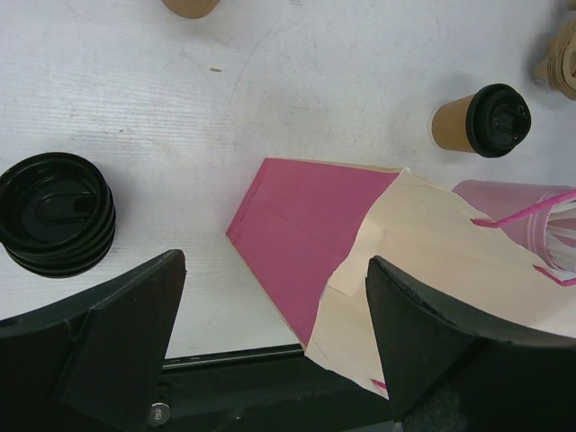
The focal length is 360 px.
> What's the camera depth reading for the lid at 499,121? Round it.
42 cm
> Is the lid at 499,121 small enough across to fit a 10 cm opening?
yep
